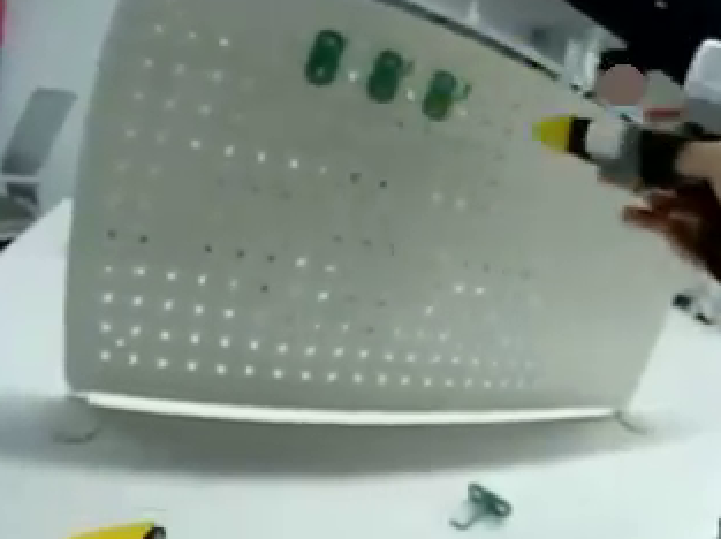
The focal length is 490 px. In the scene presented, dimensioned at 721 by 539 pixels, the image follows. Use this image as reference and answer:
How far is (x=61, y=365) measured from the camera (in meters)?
0.414

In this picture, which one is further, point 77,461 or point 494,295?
point 494,295

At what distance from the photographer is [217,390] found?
413 mm

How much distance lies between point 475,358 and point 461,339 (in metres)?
0.032

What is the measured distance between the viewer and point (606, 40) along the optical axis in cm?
279.7

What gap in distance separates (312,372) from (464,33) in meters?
2.439

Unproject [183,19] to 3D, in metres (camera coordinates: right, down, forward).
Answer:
(-0.136, -0.181, 0.309)

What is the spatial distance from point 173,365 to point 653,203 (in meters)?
0.389

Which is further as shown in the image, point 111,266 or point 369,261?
point 369,261

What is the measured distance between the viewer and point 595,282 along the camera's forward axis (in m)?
0.522

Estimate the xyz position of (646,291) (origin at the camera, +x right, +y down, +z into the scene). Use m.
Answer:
(0.372, 0.025, 0.564)

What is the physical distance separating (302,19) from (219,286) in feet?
0.712

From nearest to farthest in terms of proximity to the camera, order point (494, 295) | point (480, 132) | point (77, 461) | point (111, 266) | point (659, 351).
point (77, 461) < point (111, 266) < point (480, 132) < point (494, 295) < point (659, 351)

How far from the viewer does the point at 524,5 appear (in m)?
2.889

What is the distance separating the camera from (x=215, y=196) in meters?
0.362

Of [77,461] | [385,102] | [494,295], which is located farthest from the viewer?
[494,295]

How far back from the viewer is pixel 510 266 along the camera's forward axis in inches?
18.59

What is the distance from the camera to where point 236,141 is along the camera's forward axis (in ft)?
1.160

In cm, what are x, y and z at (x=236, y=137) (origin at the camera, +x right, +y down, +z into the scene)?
(-9.5, -9.9, 35.2)

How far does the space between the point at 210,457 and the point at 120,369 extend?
107 mm

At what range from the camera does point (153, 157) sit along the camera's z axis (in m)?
0.336

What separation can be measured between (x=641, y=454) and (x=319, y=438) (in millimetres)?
409

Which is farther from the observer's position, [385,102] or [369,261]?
[369,261]
